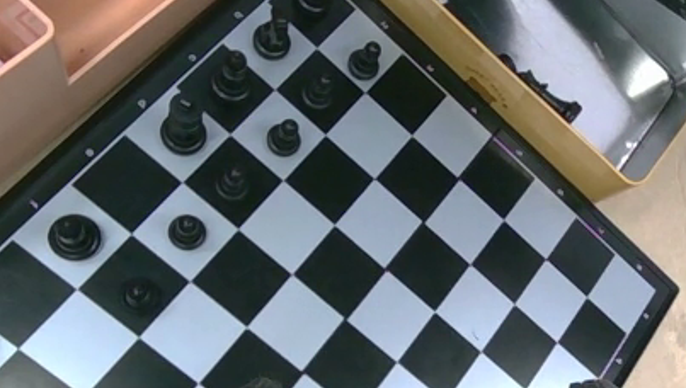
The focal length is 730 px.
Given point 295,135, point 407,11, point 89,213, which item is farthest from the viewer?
point 407,11

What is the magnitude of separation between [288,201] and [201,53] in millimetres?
78

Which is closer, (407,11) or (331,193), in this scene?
(331,193)

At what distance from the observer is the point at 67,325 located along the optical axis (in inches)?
12.54

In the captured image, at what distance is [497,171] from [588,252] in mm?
68

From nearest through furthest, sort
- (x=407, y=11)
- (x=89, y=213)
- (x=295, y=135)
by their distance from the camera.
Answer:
(x=89, y=213), (x=295, y=135), (x=407, y=11)

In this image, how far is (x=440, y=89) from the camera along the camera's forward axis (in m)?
0.390

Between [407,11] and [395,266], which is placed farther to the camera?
[407,11]

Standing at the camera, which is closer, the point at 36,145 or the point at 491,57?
the point at 36,145

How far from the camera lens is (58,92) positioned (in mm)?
316

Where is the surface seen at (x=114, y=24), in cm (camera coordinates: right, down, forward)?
(-10.0, -7.5, 36.1)

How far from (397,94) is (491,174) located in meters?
0.063

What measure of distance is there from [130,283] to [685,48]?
13.12 inches

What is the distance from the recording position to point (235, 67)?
33.4 cm

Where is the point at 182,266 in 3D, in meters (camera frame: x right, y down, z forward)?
(-0.068, 0.032, 0.335)

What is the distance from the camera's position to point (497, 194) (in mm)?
381

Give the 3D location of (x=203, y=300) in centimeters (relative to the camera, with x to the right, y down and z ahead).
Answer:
(-6.0, 4.7, 33.3)

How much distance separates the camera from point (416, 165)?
374 mm

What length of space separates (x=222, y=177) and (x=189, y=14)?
0.079 meters

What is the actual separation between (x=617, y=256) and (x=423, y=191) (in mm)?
118

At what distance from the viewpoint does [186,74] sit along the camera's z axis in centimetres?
35.8

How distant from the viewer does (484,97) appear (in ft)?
1.282

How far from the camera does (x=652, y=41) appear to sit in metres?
0.437
